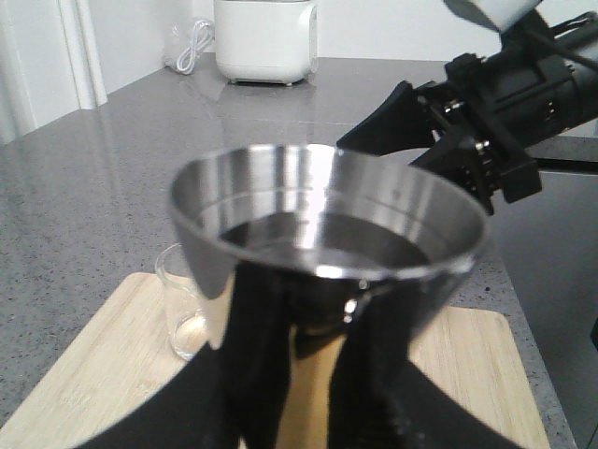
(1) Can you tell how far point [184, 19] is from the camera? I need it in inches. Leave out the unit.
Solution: 46.2
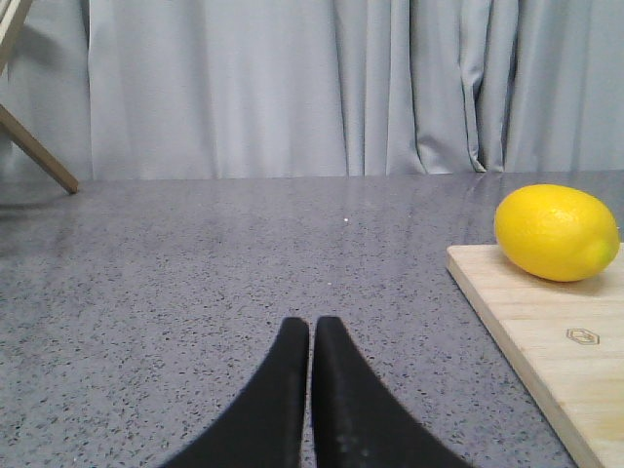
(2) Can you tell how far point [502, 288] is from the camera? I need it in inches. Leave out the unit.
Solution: 12.9
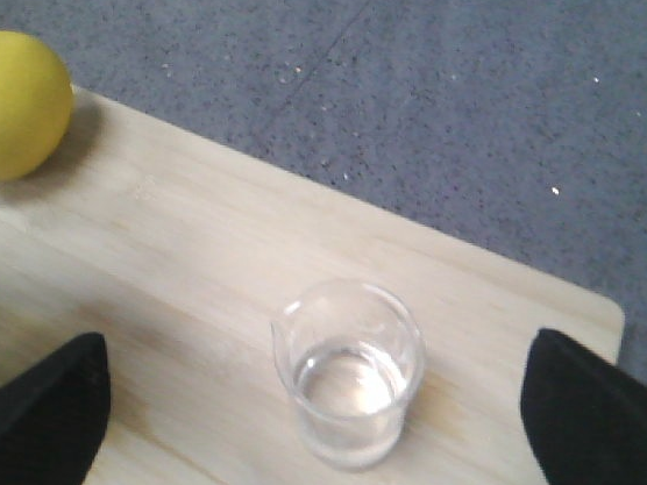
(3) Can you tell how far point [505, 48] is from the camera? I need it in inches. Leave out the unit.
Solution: 15.8
